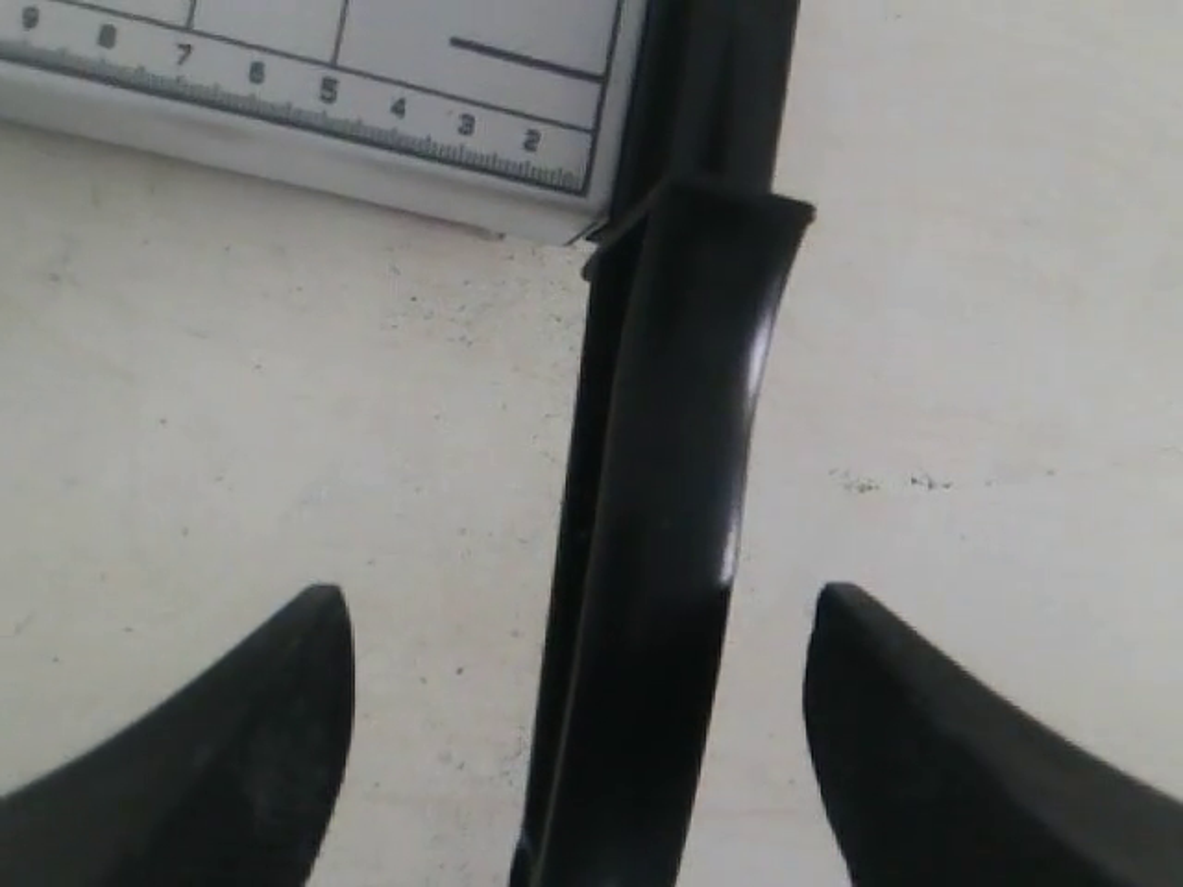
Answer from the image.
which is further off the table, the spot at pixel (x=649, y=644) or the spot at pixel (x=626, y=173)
spot at pixel (x=649, y=644)

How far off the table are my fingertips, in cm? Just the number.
6.0

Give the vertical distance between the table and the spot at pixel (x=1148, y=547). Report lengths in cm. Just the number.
0.0

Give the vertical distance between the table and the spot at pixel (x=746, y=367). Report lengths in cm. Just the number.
8.0

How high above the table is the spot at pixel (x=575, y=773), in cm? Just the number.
7.7

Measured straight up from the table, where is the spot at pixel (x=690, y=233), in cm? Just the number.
7.8

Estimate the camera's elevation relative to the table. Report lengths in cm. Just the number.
17.9

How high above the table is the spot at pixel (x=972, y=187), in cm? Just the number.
0.0

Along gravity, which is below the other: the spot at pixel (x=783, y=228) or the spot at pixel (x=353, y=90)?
spot at pixel (x=353, y=90)

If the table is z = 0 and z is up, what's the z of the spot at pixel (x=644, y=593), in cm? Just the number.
8.0

